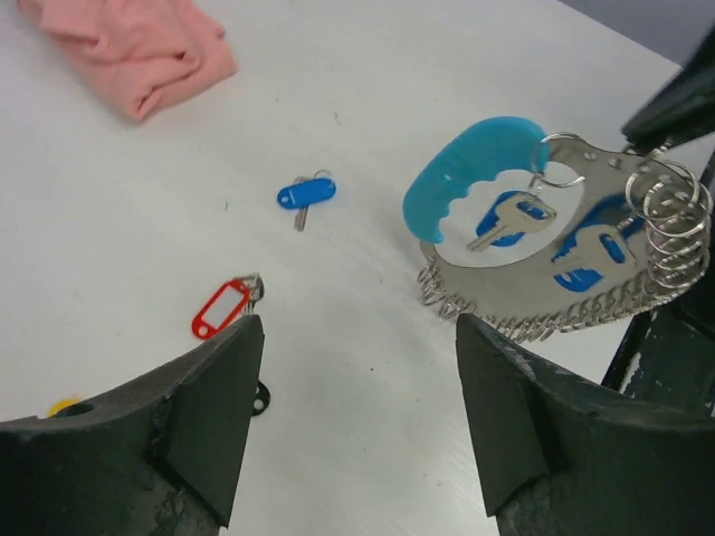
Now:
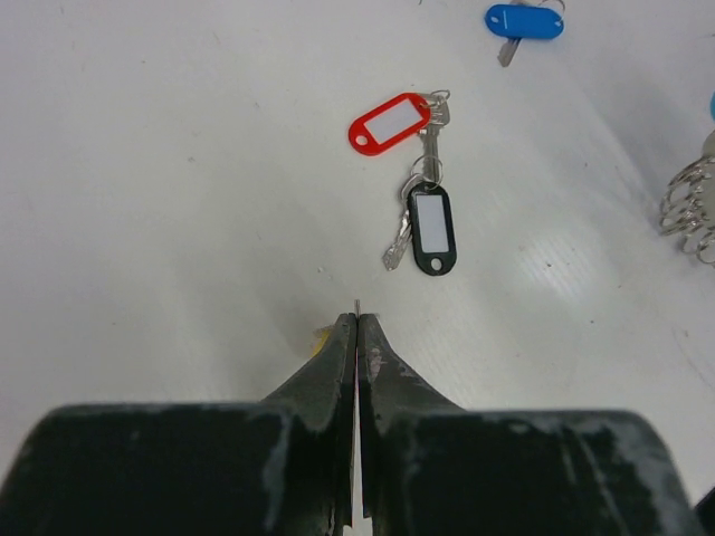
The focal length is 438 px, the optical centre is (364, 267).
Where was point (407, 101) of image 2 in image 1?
[229, 287]
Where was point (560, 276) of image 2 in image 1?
[382, 375]
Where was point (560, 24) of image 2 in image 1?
[332, 185]
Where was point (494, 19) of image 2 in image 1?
[284, 199]
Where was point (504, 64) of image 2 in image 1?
[300, 229]
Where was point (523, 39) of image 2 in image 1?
[310, 205]
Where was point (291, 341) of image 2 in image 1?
hidden
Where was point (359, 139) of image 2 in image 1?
[201, 330]
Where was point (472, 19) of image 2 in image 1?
[268, 204]
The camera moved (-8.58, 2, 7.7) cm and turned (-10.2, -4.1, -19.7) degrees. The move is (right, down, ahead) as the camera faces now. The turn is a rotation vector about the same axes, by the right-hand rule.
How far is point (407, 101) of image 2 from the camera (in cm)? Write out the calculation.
Same point in image 1: (229, 287)
Lens distortion: small
Without the rotation = (229, 287) rotated by (10.2, 4.1, 19.7) degrees = (275, 169)
Disparity in x = 275 - 407 = -132 px
Pixels from centre = 275 - 364 = -89 px
Depth = (focal length * move right - pixels from centre * move ahead) / disparity = (438 * (-8.58) - (-89) * 7.7) / (-132) = (-3758.04 - (-685.3)) / (-132) = -3072.74 / (-132) = 23.3 cm
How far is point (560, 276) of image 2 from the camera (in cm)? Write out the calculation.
Same point in image 1: (382, 375)
Lens distortion: small
Without the rotation = (382, 375) rotated by (10.2, 4.1, 19.7) degrees = (389, 302)
Disparity in x = 389 - 560 = -171 px
Pixels from centre = 389 - 364 = 25 px
Depth = (focal length * move right - pixels from centre * move ahead) / disparity = (438 * (-8.58) - 25 * 7.7) / (-171) = (-3758.04 - 192.5) / (-171) = -3950.54 / (-171) = 23.1 cm
